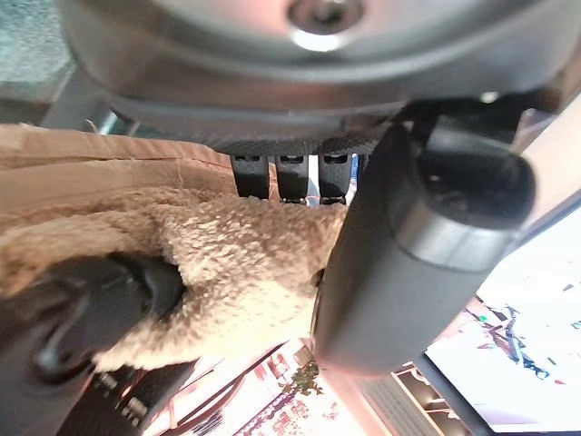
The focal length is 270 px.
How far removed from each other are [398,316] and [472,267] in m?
0.022

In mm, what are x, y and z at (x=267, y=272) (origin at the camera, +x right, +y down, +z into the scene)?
(-12, 14, 89)

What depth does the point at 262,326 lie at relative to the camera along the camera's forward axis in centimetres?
9.3

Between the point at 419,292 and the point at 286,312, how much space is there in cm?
4.6

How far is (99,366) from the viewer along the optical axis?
0.104 meters

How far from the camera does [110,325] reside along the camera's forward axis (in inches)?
3.71

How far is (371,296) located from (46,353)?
0.311 feet

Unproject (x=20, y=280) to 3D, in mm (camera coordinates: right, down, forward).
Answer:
(-96, 17, 92)

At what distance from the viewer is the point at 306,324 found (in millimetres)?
93

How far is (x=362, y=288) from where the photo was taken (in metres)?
0.069

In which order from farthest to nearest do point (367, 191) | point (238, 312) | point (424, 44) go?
1. point (238, 312)
2. point (367, 191)
3. point (424, 44)

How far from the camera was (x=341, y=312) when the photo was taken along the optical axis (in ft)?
0.256

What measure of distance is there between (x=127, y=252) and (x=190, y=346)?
1.66 inches

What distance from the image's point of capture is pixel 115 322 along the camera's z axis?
9.5cm

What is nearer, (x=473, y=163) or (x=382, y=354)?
(x=473, y=163)

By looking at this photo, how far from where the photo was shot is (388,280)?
0.062 meters

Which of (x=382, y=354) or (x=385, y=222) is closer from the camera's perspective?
(x=385, y=222)

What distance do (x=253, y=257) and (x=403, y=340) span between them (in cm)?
5.1

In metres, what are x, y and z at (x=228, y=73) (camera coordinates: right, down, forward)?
(-0.013, -0.026, 0.046)

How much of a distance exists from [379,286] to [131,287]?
87mm

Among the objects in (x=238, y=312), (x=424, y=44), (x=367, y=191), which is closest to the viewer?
(x=424, y=44)

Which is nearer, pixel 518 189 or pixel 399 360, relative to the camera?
pixel 518 189

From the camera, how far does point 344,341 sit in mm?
82
